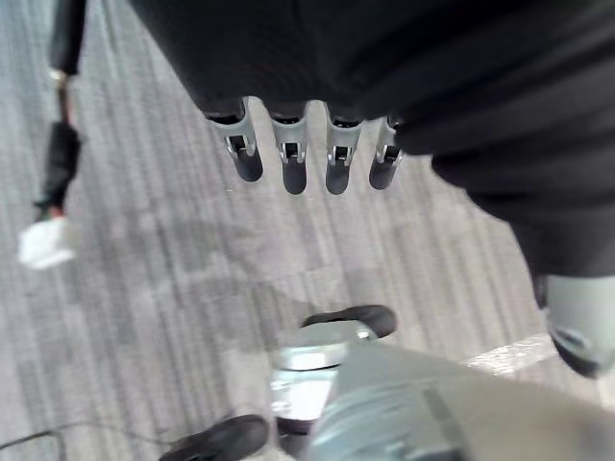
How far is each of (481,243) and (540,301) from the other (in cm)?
62.5

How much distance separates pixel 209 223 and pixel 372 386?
498 mm

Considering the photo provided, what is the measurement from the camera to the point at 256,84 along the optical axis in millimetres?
66

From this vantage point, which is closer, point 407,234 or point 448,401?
point 448,401

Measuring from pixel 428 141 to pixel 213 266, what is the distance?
57.0cm

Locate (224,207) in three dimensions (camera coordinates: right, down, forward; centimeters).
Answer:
(-17.9, -8.2, 59.4)

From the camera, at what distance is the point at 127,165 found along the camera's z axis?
1.902 feet

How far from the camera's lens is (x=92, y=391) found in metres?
0.549

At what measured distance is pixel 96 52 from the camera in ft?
1.916

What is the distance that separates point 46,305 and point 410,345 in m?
0.698

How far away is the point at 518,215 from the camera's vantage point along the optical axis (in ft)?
0.212

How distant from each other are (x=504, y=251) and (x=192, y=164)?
2.246 ft

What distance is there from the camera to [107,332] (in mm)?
559

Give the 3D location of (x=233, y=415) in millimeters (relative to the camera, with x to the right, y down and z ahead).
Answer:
(-153, 317, 570)

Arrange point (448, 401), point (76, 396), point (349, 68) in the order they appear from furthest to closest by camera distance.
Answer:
point (76, 396) → point (448, 401) → point (349, 68)

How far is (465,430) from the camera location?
0.123 meters

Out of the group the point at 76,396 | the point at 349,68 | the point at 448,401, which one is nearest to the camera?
the point at 349,68

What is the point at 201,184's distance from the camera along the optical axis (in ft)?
1.947

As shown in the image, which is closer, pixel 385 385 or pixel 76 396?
pixel 385 385

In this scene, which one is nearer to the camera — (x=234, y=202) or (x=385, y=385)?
(x=385, y=385)

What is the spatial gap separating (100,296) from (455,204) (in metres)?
0.733

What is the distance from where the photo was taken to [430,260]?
0.629 m

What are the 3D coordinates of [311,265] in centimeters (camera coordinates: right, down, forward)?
(-0.5, 3.3, 60.1)
